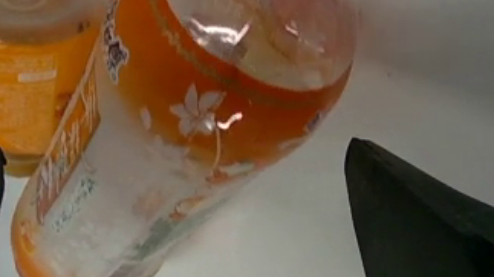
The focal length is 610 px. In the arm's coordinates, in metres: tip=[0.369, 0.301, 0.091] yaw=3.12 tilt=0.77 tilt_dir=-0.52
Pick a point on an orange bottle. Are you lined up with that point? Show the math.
Orange bottle: pixel (221, 61)
Where the gripper would land if lowered vertically: (174, 156)
Error right in the picture ≈ 0.011 m
Error up in the picture ≈ 0.028 m
Picture right, in the arm's axes = (cos(yaw), sin(yaw)) = (cos(3.12), sin(3.12)) = (-1.000, 0.022)
Picture up, in the arm's axes = (-sin(yaw), cos(yaw)) = (-0.022, -1.000)
Move = error right × picture right + error up × picture up = 0.011 × (-1.000, 0.022) + 0.028 × (-0.022, -1.000) = (-0.012, -0.028) m
Goal = tip + move = (0.369, 0.301) + (-0.012, -0.028) = (0.357, 0.273) m
Length of the move = √((-0.012)² + (-0.028)²) = 0.030 m
Lined up (within 0.02 m)? 0.030 ≥ 0.02, so no
